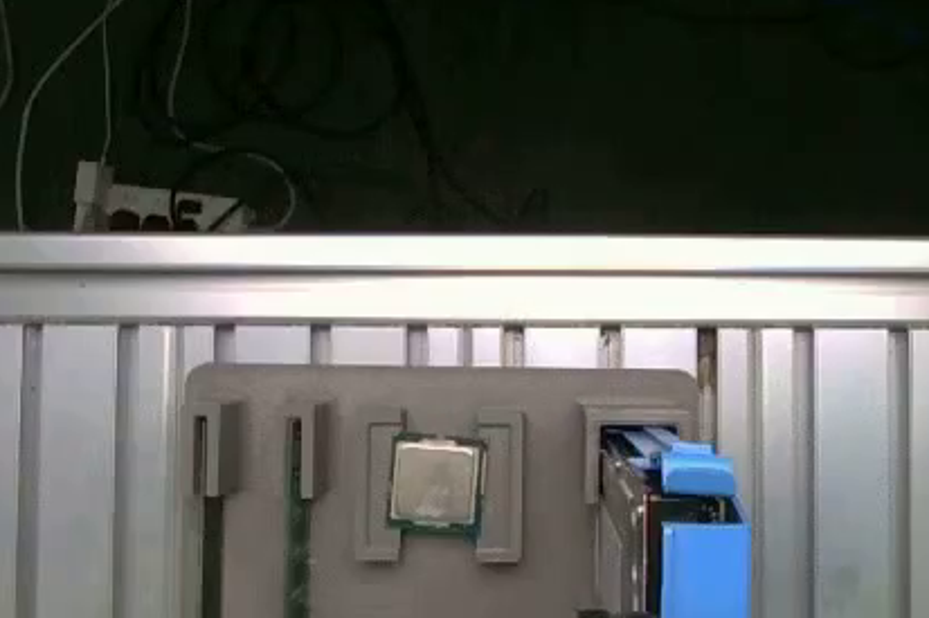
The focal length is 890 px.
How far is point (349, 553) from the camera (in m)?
0.355
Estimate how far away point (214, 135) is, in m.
1.205
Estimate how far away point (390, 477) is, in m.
0.346
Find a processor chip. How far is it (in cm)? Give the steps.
Position in the image: (433, 466)
Opposite edges: (432, 531), (440, 437)
Apparent span = sqrt((440 - 432)**2 + (531 - 437)**2) = 94 px
Real span ~ 3.7 cm
Distance = focal length * real span / apparent span = 890 * 3.7 / 94 = 35.0 cm
